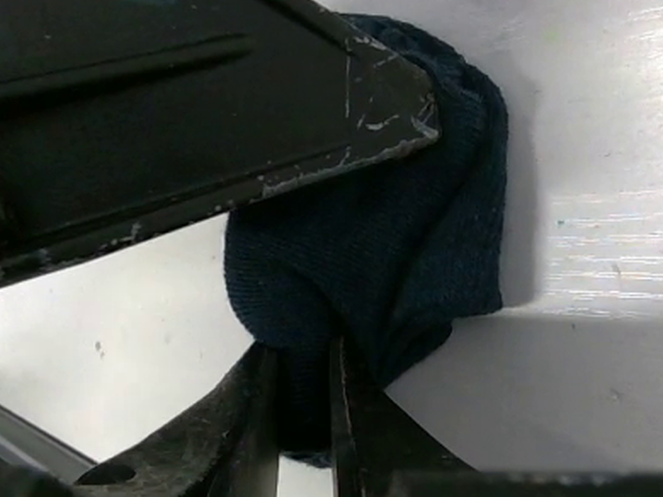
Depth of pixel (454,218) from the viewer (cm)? It's 12.4 cm away.
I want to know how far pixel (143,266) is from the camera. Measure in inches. Depth: 8.7 in.
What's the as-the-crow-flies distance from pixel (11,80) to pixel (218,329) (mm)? My estimate is 112 mm.
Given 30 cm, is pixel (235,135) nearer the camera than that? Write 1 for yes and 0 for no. 1
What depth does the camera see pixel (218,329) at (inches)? 7.4 in, roughly.
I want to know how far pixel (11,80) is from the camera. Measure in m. Its depth is about 0.086 m.
